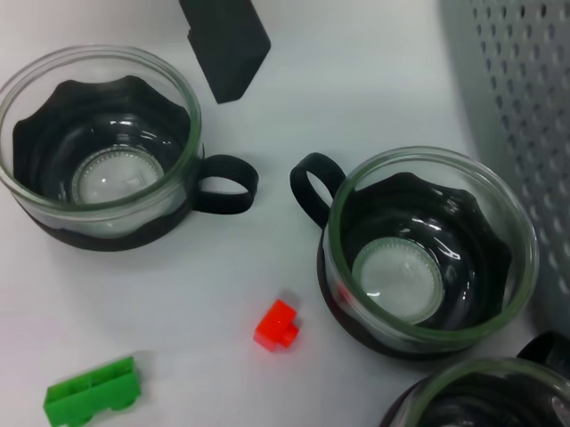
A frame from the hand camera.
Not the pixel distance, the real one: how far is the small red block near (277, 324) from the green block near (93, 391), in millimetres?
Roughly 69 mm
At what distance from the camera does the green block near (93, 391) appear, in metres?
Roughly 0.191 m
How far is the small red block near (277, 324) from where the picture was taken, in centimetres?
Roughly 20.7 cm
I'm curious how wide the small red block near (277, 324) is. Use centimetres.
Roughly 1.5 cm
